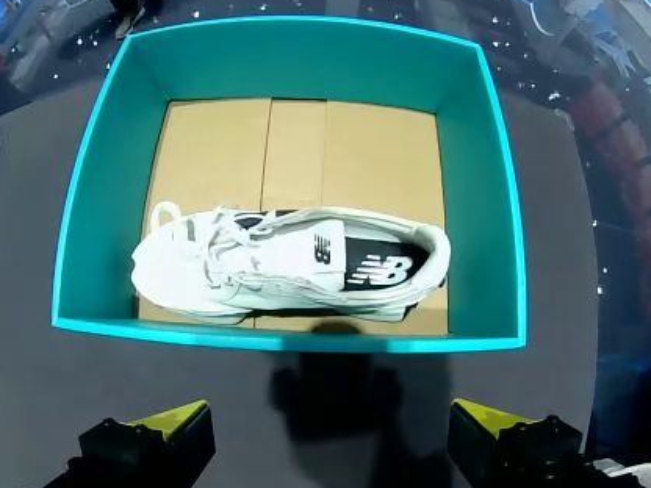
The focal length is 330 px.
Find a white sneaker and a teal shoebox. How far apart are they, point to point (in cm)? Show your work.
White sneaker: at (221, 265), depth ≈ 25.8 cm
Teal shoebox: at (249, 57), depth ≈ 28.6 cm
Offset in the image plane ≈ 23.0 cm
Depth offset = 28.6 - 25.8 = 2.8 cm
Total distance = √(offset in the image plane² + depth offset²) = √(23.0² + 2.8²) = 23.2 cm
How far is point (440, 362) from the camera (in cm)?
35.4
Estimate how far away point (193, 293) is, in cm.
27.2
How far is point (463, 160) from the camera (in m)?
0.313
